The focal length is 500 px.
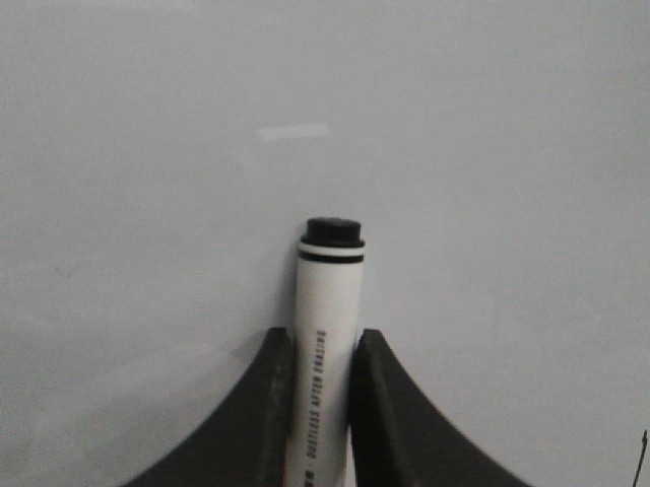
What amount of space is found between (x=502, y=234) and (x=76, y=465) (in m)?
0.12

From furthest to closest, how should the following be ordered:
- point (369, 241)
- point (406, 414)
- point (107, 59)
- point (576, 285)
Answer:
point (576, 285), point (369, 241), point (107, 59), point (406, 414)

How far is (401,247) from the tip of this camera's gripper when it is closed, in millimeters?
36

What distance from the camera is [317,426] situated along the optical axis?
108 millimetres

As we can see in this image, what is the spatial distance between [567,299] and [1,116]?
0.496ft

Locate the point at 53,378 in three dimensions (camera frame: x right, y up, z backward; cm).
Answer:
(-5.7, -3.3, -10.6)

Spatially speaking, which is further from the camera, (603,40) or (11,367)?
(603,40)

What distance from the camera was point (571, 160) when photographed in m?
0.14

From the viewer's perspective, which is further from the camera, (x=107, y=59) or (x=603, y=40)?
(x=603, y=40)

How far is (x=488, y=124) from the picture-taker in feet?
0.43

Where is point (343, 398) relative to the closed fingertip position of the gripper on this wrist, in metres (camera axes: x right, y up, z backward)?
(0.004, -0.005, 0.007)

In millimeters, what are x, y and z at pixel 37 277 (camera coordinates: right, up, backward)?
(-58, -11, -102)

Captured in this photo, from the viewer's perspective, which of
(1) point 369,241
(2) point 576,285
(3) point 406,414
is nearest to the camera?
(3) point 406,414

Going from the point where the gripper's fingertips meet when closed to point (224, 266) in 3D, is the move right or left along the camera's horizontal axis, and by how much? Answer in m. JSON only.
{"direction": "left", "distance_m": 0.022}

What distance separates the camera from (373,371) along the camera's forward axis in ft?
0.30

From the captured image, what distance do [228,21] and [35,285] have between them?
67mm

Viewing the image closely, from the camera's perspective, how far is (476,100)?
129mm

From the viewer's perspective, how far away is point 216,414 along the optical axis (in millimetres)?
77

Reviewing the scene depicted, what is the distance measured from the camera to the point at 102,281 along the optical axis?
0.345ft

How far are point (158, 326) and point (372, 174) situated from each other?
0.197 ft

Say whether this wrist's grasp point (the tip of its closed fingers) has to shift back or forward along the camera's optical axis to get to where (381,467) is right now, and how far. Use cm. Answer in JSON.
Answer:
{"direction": "back", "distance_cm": 4.3}

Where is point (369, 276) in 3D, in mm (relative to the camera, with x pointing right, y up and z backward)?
(11, -14, -128)

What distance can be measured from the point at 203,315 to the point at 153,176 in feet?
0.11

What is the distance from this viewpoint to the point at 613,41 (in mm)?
139

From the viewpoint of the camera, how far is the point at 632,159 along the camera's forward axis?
14.9 centimetres

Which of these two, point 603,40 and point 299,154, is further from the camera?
point 603,40
